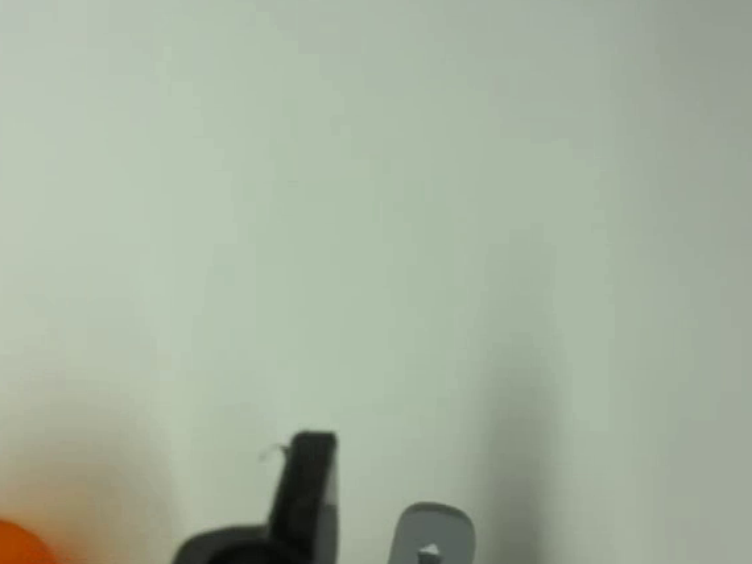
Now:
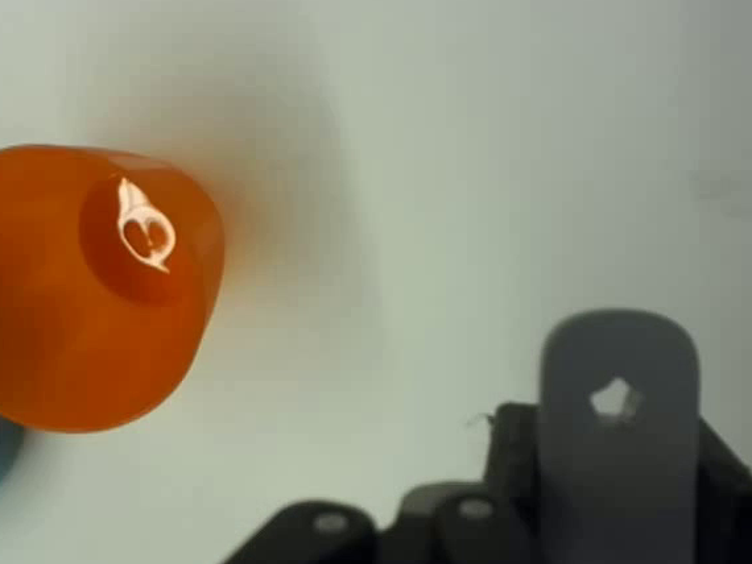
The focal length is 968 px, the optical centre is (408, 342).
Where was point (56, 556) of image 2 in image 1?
out of view
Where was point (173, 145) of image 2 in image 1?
[17, 502]
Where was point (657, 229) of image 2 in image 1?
out of view
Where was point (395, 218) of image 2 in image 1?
out of view
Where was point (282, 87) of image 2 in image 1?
[124, 470]
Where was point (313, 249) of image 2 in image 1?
out of view
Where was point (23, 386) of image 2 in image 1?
out of view
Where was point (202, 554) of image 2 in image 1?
out of view
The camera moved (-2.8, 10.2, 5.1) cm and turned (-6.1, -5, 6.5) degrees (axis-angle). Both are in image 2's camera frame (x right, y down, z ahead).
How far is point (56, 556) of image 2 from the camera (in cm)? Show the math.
Match in image 1: out of view, so can't triangulate
Depth ≈ 37.2 cm
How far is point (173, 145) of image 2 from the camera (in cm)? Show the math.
Match in image 1: (17, 502)
Lens distortion: small
Corrected for the turn = (17, 502) rotated by (6.1, 5, -6.5) degrees = (130, 431)
Shift in y = 431 - 145 = 286 px
Pixels from centre = 431 - 342 = 89 px
Depth = (focal length · move down - pixels from centre · move ahead) / shift = (968 · 10.2 - 89 · 5.1) / 286 = (9873.6 - 453.9) / 286 = 9419.7 / 286 = 32.9 cm
